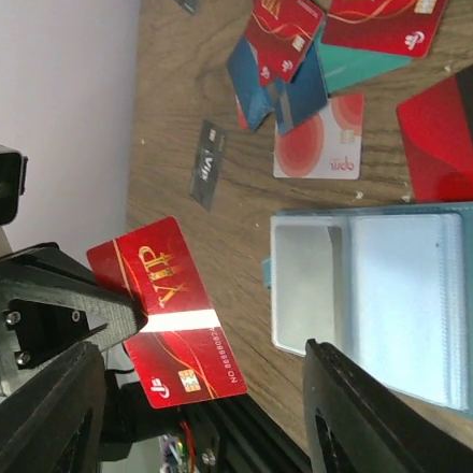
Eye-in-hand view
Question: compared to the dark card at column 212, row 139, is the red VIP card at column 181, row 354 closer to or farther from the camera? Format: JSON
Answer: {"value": "closer"}

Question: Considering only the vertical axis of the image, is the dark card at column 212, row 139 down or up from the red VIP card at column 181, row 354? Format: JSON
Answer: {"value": "up"}

